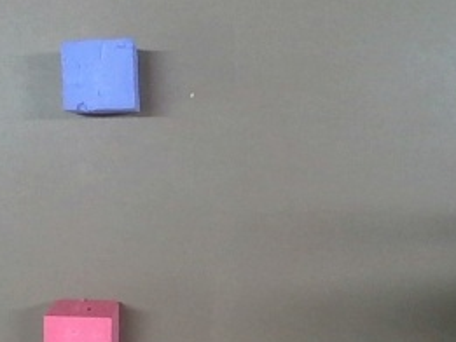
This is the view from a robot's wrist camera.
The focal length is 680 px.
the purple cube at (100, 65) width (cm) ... 6.2
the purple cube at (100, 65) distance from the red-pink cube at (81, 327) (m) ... 0.226
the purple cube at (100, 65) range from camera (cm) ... 56.9
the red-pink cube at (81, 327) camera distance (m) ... 0.590
